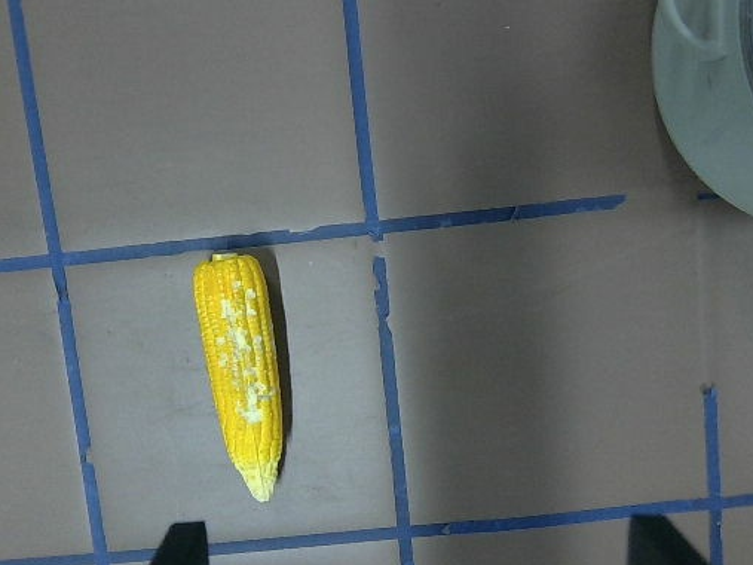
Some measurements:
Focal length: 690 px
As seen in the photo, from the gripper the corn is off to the left.
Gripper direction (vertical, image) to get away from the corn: down.
